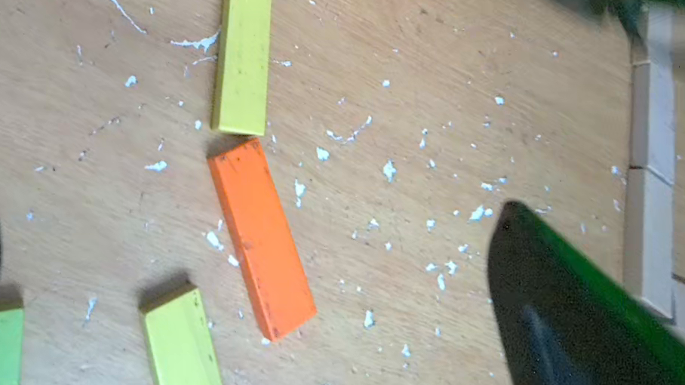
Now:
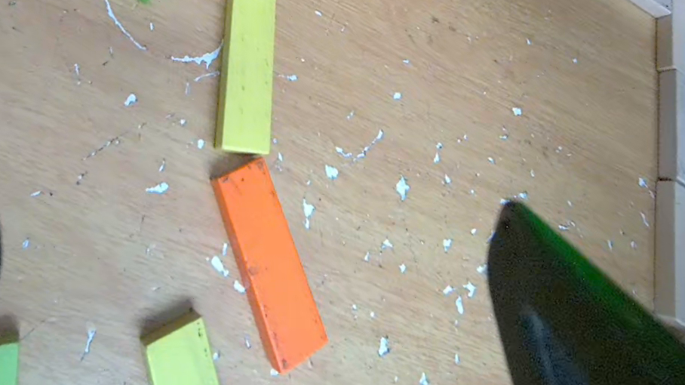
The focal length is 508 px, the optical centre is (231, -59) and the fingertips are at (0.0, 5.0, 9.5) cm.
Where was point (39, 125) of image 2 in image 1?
[43, 103]
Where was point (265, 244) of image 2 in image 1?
[258, 221]
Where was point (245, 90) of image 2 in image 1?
[242, 75]
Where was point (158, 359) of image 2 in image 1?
[157, 328]
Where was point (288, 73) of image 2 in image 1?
[283, 59]
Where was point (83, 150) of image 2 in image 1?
[85, 128]
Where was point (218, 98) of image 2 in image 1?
[215, 81]
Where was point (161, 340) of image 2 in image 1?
[159, 309]
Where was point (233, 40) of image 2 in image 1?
[231, 26]
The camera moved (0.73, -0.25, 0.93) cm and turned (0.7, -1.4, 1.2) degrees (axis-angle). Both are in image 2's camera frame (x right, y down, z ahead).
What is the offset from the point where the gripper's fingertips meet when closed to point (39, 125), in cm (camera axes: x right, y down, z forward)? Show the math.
In image 1: (43, 103)
Lens distortion: small
With the camera's turn undone = (43, 103) rotated by (-0.7, 1.4, -1.2) degrees = (60, 112)
Parallax in x = 60 - 39 = 21 px
Pixels from centre = 60 - 231 = -171 px
Depth = (focal length * move right - pixels from centre * move ahead) / parallax = (508 * 0.73 - (-171) * 0.93) / 21 = (370.84 - (-159.03)) / 21 = 529.87 / 21 = 25.2 cm
Right of the camera ~ -9.6 cm
Down from the camera ~ 8.6 cm
From the fingertips = (right, down, depth) - fingertips = (-9.6, 8.6, 25.2) - (0.0, 5.0, 9.5) = (-9.6, 3.6, 15.7) cm
Would closing now pinch that exact spot? no
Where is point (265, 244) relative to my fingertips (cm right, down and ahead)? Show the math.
In image 1: (258, 221)
Lens distortion: small
With the camera's turn undone = (258, 221) rotated by (-0.7, 1.4, -1.2) degrees = (277, 229)
Parallax in y = 229 - 244 = -15 px
Pixels from centre = 229 - (-59) = 288 px
Depth = (focal length * move down - pixels from centre * move ahead) / parallax = (508 * (-0.25) - 288 * 0.93) / (-15) = (-127 - 267.84) / (-15) = -394.84 / (-15) = 26.3 cm
Right of the camera ~ 1.7 cm
Down from the camera ~ 14.7 cm
From the fingertips = (right, down, depth) - fingertips = (1.7, 14.7, 26.3) - (0.0, 5.0, 9.5) = (1.7, 9.7, 16.8) cm
Would closing now pinch that exact spot? no
